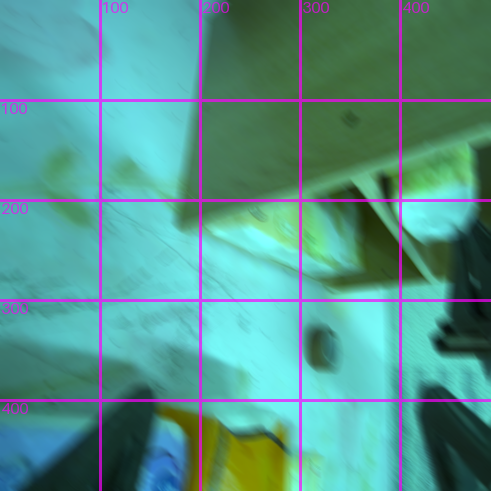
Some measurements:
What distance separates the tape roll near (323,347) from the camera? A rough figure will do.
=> 0.40 m
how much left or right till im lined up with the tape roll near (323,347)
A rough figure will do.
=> Right by 0.05 m
